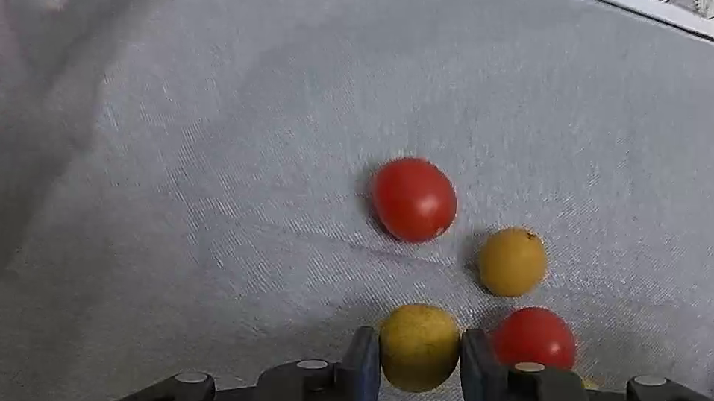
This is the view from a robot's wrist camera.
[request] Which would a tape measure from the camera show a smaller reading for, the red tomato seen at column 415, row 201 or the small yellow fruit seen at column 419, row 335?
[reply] the small yellow fruit
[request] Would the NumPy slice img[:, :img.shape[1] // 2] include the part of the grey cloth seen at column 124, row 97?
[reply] yes
